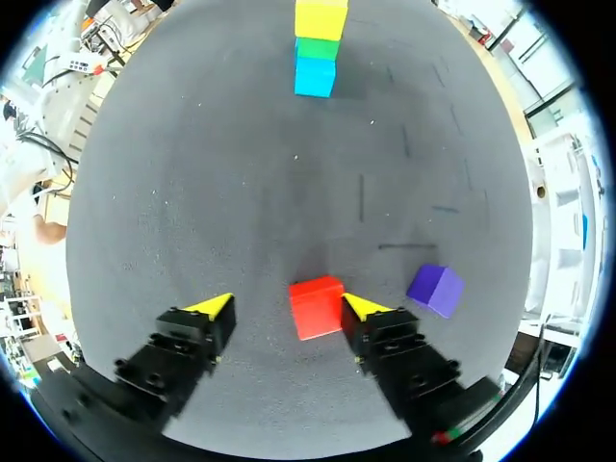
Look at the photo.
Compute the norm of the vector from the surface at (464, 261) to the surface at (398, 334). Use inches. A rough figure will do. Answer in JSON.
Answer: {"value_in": 5}
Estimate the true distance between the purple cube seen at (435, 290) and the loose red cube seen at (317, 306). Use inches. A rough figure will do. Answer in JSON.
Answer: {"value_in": 3}
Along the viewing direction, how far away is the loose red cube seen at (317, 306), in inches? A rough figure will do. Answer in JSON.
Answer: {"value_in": 4}
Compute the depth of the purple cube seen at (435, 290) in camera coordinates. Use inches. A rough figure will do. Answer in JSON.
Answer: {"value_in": 4}
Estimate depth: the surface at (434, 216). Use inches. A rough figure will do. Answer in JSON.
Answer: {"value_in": 6}
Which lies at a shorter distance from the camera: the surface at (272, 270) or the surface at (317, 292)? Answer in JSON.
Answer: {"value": "surface at (317, 292)"}
